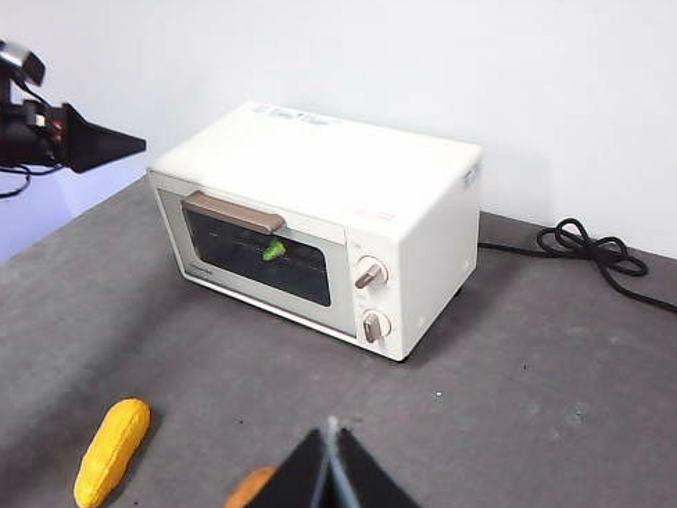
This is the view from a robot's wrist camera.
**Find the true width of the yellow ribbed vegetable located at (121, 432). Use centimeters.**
4.4 cm

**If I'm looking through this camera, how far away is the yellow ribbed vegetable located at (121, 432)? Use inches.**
26.7 in

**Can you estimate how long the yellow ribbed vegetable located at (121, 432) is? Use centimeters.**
12.7 cm

